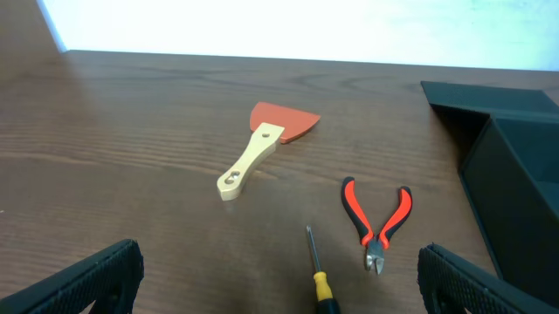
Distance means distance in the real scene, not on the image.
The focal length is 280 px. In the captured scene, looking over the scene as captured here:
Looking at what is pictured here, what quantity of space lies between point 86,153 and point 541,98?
692mm

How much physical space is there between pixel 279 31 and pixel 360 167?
1.188 feet

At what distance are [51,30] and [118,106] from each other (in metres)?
0.352

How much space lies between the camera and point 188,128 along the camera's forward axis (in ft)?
1.330

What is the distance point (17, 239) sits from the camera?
0.269 m

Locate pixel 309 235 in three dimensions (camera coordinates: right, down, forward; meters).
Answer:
(0.027, 0.074, 0.270)

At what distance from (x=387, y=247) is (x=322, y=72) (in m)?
0.375

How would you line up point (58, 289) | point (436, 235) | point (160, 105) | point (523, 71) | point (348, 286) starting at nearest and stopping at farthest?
point (58, 289) → point (348, 286) → point (436, 235) → point (160, 105) → point (523, 71)

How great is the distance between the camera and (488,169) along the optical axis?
0.276 meters

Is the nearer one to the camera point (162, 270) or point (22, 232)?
point (162, 270)

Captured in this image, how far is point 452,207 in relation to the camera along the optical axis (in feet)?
0.972

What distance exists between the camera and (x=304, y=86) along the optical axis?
50.0 cm

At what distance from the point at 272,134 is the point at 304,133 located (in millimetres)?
46

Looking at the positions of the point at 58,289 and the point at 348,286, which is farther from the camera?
the point at 348,286

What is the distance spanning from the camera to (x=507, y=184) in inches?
9.72

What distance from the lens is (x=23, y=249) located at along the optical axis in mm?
260

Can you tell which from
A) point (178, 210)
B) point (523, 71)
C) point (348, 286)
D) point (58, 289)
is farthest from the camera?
point (523, 71)

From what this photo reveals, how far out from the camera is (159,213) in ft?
0.956

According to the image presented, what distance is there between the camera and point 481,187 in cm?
28.6

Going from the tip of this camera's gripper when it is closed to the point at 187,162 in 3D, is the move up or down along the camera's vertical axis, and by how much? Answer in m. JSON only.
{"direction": "up", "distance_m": 0.028}

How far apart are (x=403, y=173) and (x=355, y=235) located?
112 mm

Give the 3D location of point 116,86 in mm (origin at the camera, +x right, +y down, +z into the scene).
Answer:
(-295, -127, 505)

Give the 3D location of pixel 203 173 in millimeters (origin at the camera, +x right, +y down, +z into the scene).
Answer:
(-91, 18, 336)

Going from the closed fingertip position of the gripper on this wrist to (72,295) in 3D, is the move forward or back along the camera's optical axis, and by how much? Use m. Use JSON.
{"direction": "back", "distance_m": 0.030}

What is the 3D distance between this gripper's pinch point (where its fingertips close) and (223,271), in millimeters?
170

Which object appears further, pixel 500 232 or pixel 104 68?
pixel 104 68

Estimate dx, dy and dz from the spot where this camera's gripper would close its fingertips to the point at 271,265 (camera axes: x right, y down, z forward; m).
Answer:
(-0.008, 0.061, 0.154)
